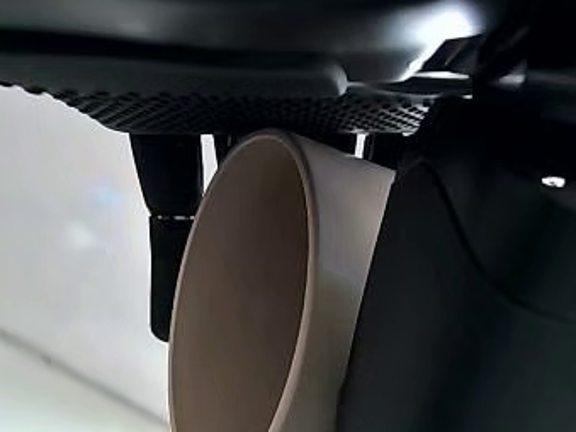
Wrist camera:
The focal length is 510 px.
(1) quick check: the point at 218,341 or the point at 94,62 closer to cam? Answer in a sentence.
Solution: That's the point at 94,62.
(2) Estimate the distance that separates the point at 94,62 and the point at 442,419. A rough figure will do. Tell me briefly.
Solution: Roughly 6 cm.
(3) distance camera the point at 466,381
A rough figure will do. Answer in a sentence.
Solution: That's 7 cm.
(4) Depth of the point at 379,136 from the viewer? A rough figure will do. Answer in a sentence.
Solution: The depth is 13 cm.
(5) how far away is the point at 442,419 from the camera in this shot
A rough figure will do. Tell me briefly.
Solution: Estimated at 7 cm.
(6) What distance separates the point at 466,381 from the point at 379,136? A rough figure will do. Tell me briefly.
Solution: About 8 cm, straight-line.
